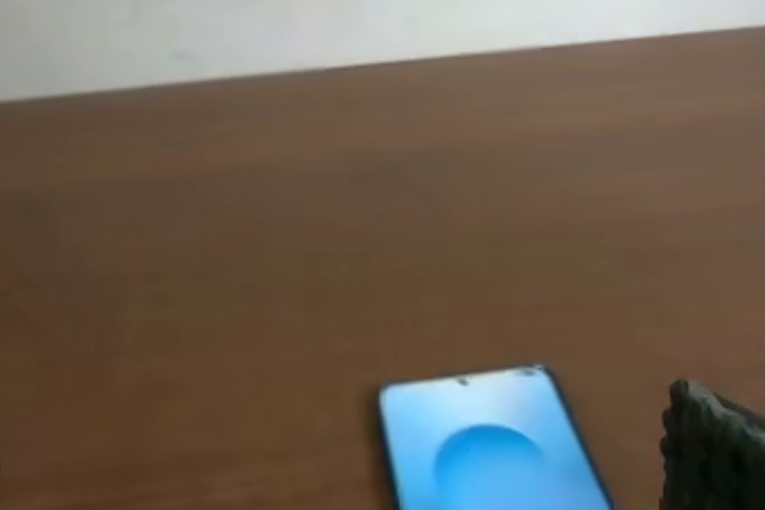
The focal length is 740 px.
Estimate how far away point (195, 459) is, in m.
0.29
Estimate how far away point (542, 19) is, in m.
0.61
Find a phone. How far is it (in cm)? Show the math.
Pixel: (502, 499)
Opposite edges: (397, 496), (594, 469)
Apparent size = √((594 - 397)² + (496 - 469)²) = 199 px
Physical size ≈ 7.4 cm
Depth = focal length · physical size / apparent size = 740 · 7.4 / 199 = 27.5 cm
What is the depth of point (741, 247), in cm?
38.5
